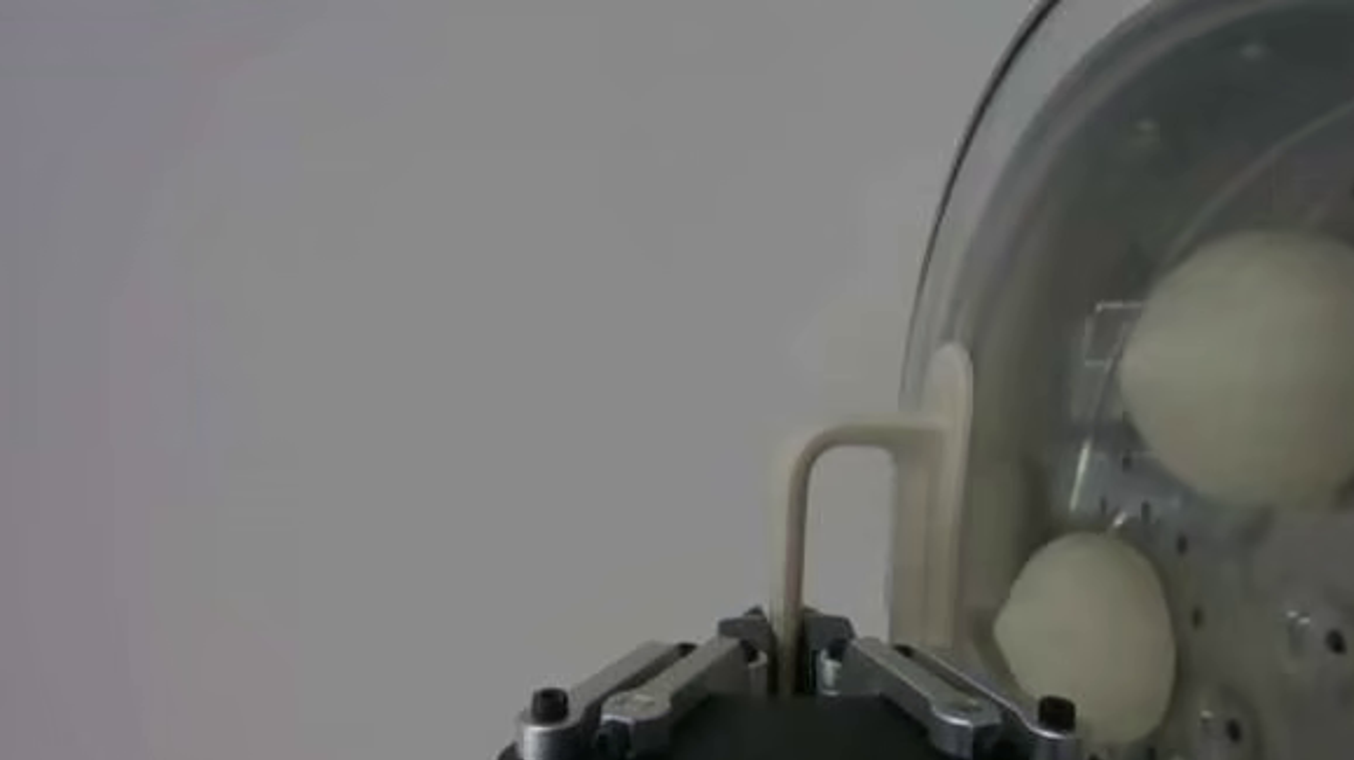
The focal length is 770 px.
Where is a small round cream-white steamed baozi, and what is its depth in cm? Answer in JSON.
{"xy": [1266, 372], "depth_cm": 18.1}
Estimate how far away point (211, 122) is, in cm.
44.6
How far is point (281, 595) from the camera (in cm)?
47.9
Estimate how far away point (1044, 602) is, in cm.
27.2
